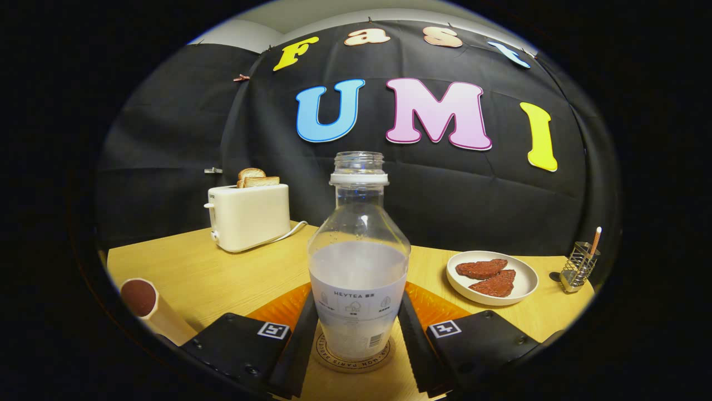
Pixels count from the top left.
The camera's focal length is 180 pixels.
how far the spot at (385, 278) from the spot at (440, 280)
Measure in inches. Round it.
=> About 9 in
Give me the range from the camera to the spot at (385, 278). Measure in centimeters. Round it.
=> About 9 cm
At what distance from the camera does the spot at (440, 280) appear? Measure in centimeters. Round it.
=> About 25 cm
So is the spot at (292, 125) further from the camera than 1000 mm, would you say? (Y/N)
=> N
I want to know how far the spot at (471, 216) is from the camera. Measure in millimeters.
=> About 467 mm
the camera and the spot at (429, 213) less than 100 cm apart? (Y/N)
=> Y
